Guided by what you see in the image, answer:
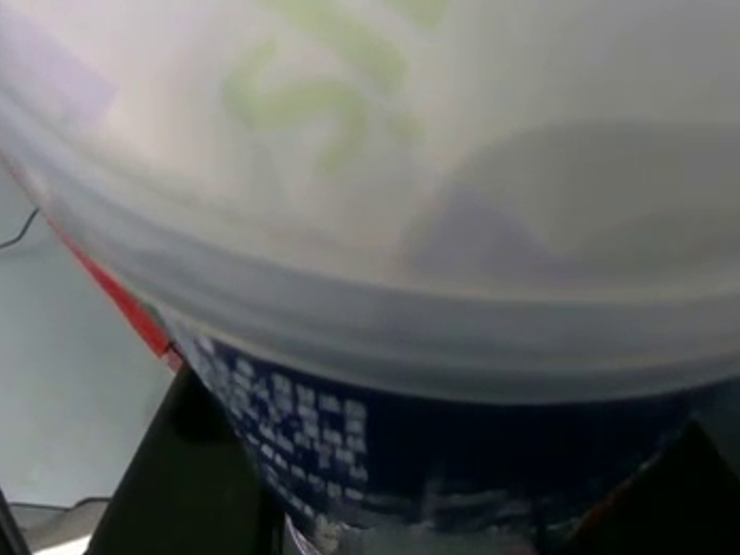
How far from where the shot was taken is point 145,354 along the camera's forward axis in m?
1.25

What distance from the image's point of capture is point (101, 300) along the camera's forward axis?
1.31 meters

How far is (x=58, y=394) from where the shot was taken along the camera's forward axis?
123.6 centimetres

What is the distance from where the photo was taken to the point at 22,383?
49.24 inches

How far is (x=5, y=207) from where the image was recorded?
4.691ft

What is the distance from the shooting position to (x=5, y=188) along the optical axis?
144.8 centimetres

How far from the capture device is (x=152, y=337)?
1227mm

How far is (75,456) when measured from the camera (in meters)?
1.18

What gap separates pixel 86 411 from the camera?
121.5cm

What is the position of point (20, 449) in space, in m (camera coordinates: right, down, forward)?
(-0.611, 0.301, 1.195)
